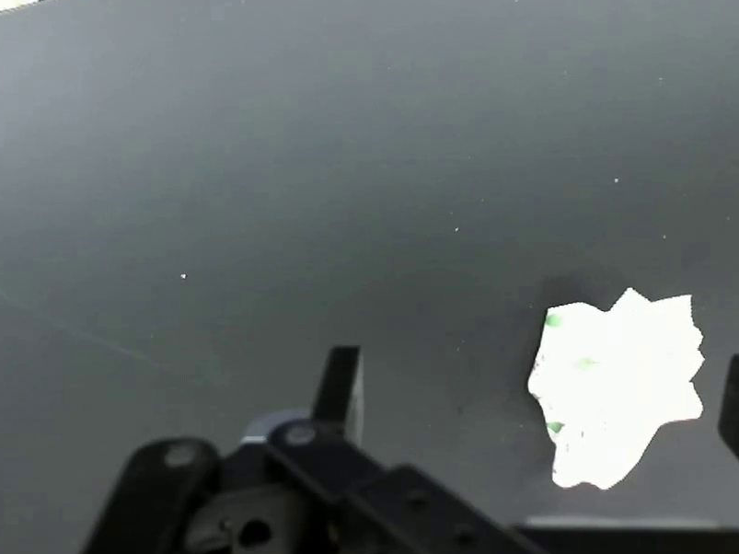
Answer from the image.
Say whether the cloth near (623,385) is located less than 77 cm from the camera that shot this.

Yes.

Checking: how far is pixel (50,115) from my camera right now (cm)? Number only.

46.1

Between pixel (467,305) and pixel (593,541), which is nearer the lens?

pixel (593,541)

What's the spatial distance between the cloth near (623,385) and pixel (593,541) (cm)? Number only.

47.8

